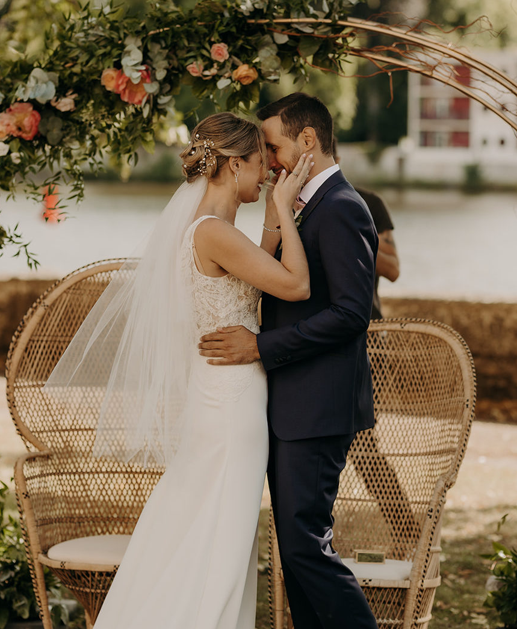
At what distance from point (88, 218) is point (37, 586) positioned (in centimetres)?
3540

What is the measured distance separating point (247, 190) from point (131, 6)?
3.73ft

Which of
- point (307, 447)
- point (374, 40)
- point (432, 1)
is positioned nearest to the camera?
point (307, 447)

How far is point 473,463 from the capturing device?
6.74 meters

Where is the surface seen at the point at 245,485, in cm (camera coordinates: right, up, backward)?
(-4, -55, -291)

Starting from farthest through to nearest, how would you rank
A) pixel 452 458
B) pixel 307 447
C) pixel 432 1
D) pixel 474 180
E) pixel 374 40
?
pixel 474 180 → pixel 432 1 → pixel 374 40 → pixel 452 458 → pixel 307 447

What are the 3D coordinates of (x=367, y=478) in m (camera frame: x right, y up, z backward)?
(0.45, -0.68, -3.71)

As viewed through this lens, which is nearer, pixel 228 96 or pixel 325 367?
pixel 325 367

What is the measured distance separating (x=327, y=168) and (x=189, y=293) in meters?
0.62

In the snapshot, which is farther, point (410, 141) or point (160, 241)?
point (410, 141)

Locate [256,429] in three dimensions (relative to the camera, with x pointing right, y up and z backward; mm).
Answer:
(-8, -374, -2918)

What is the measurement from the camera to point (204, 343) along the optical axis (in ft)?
9.62

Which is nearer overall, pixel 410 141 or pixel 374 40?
pixel 374 40

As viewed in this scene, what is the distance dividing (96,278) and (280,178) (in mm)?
1206

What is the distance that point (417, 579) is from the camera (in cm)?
316

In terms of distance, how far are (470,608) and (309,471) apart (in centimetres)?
182

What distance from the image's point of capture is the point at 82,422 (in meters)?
3.80

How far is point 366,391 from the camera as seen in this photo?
2993 mm

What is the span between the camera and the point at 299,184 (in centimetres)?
288

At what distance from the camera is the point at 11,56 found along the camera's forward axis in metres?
5.22

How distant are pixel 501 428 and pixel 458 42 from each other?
4664 millimetres

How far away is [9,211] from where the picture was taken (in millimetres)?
42372

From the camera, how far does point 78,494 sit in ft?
12.3
